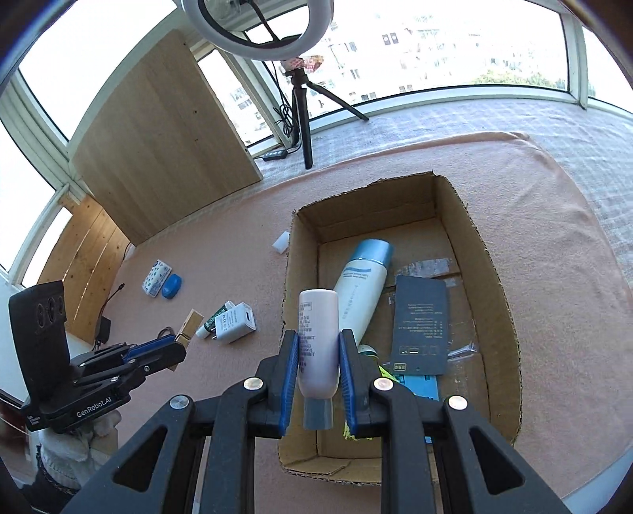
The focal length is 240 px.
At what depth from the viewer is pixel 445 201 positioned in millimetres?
221

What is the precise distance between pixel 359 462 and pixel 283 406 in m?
0.150

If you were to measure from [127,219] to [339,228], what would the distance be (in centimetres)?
69.4

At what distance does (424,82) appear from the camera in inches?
15.67

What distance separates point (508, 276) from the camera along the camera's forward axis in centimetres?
19.3

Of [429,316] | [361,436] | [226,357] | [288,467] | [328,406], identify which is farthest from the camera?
[226,357]

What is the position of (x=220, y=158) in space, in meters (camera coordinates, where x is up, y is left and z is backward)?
(0.246, 0.205, -0.445)

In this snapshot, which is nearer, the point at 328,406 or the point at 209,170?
the point at 328,406

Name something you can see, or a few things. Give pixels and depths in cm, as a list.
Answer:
- pale lotion tube (319, 340): 11.2 cm

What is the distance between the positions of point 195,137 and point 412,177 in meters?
0.438

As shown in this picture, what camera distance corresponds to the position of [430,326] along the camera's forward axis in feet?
0.647

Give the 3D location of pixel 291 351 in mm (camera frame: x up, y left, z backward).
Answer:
(-33, 11, -101)

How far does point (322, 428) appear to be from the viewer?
104 millimetres

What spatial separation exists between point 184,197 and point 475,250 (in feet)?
1.984

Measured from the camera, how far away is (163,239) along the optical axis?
56.5cm

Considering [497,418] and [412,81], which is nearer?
[497,418]

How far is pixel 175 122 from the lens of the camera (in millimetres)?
375

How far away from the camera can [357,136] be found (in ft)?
1.429
